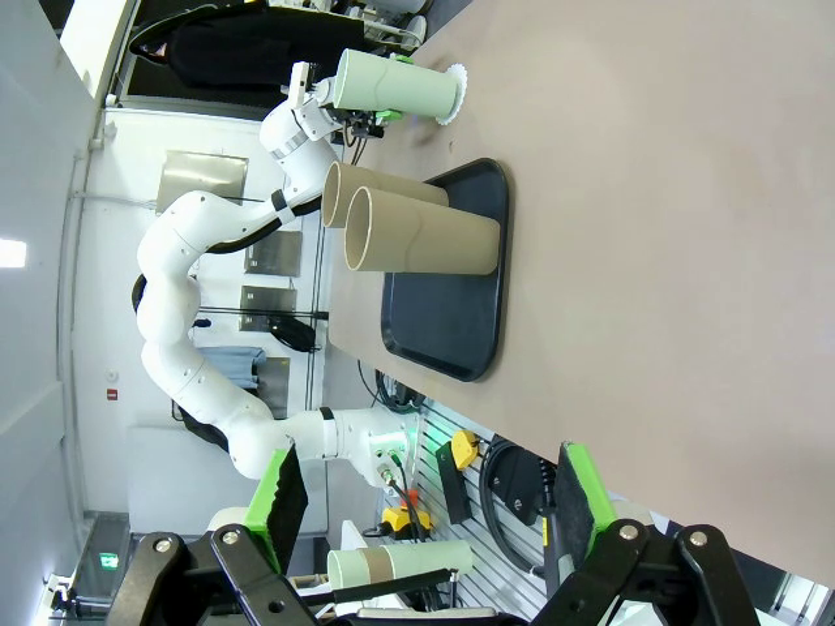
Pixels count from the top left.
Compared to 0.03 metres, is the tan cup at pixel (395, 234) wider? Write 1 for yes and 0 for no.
1
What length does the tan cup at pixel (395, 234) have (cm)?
16.7 centimetres
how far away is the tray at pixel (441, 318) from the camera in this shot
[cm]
63.3 centimetres
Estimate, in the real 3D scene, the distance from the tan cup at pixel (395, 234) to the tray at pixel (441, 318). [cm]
21.1 centimetres
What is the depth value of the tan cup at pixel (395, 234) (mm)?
444 millimetres
